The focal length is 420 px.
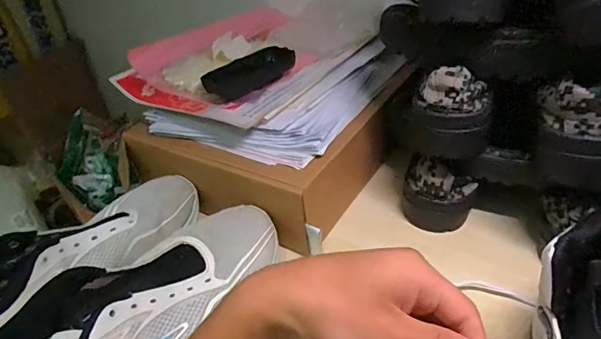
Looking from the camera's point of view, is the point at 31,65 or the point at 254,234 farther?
the point at 31,65

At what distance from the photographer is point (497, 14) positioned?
0.31 meters

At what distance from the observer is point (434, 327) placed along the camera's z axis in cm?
22.3

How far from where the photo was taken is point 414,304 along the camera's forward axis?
0.747 feet

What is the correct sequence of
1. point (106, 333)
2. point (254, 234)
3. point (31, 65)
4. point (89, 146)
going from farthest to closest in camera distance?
point (31, 65), point (89, 146), point (254, 234), point (106, 333)

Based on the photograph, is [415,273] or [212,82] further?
[212,82]

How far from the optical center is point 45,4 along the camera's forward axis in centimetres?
96.1

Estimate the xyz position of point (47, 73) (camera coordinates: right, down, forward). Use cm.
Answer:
(-65.6, -25.0, 109.4)

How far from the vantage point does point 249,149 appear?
1.433ft

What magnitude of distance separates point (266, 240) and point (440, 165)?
179mm

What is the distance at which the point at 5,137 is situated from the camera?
3.719ft

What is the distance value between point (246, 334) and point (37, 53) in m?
1.11

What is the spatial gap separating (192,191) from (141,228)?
7.2 cm

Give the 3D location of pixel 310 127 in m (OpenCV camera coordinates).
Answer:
(0.011, -0.043, 0.429)

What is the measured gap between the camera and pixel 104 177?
2.396 ft

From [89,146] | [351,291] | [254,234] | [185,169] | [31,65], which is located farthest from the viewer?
[31,65]

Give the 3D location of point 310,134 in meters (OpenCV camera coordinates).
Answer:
(0.010, -0.035, 0.417)

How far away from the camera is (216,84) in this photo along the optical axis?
0.48m

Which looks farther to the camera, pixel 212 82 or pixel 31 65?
pixel 31 65

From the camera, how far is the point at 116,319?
0.29 m

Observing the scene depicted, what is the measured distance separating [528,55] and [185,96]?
0.36 meters

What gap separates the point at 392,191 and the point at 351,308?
0.29 m

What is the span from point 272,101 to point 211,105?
0.07m
